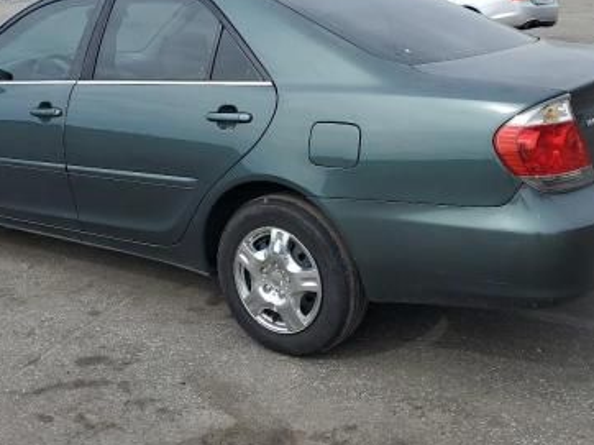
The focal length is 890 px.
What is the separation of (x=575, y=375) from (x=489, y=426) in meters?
0.56

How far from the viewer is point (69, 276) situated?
15.7ft

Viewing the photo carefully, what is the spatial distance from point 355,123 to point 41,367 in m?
1.67

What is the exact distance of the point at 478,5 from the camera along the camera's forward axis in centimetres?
1563

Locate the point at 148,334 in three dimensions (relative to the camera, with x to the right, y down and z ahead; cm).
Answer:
(-68, 51, 406)

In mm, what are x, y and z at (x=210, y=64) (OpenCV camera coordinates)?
(-375, -686, 3839)

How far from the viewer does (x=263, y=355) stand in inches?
150

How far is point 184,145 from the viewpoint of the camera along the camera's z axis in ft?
12.5

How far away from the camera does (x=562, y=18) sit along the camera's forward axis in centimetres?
2128

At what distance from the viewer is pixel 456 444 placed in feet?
10.3

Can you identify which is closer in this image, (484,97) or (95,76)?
(484,97)

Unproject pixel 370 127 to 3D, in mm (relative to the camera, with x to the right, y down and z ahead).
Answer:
(271, -355, 3325)

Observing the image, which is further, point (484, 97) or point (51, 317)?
point (51, 317)

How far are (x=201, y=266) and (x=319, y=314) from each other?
691 millimetres

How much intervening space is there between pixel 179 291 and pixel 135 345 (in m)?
0.65

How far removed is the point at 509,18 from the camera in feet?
51.2

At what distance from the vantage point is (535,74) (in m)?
3.44

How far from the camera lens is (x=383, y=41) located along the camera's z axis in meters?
3.66

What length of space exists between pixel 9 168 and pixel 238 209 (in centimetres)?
152

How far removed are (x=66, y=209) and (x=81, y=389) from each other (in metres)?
1.16

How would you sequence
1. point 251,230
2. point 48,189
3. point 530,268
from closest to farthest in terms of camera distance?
point 530,268 → point 251,230 → point 48,189

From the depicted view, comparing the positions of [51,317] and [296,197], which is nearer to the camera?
[296,197]

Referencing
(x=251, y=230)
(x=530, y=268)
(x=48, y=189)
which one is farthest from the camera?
(x=48, y=189)
